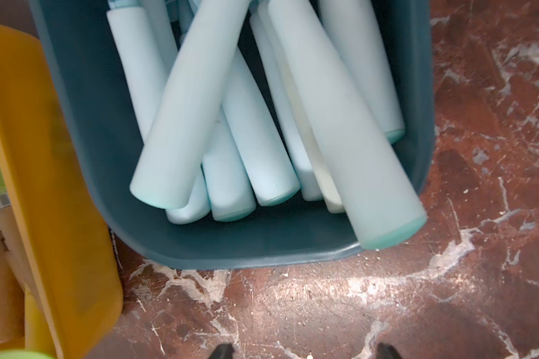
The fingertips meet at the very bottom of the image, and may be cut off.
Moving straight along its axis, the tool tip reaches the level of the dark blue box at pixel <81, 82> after 9.5 centimetres.
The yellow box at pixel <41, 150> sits 19.6 centimetres from the gripper's fingertips.
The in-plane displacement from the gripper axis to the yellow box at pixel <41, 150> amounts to 16.3 centimetres to the left and 2.6 centimetres up.
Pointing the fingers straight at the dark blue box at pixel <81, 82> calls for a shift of 11.6 centimetres to the left and 6.5 centimetres up.
